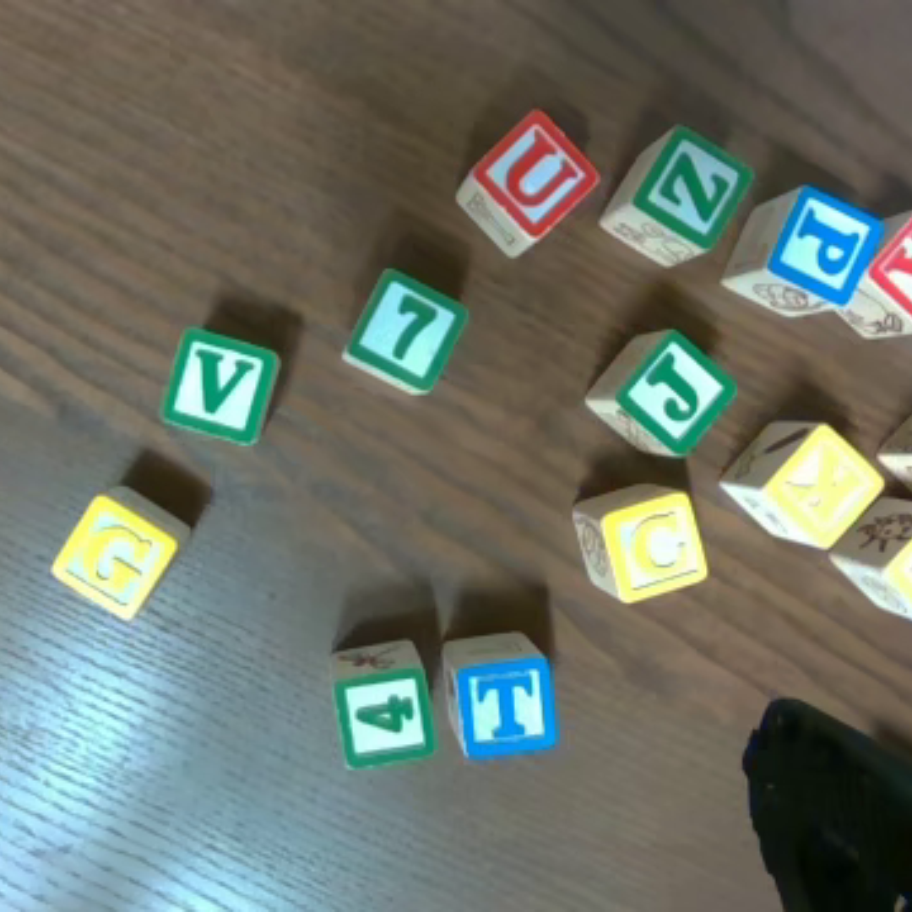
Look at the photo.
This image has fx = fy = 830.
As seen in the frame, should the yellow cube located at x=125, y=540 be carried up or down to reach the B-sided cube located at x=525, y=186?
up

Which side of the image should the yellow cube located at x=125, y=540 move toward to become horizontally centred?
right

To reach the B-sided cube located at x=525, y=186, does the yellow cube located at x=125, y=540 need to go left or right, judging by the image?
right

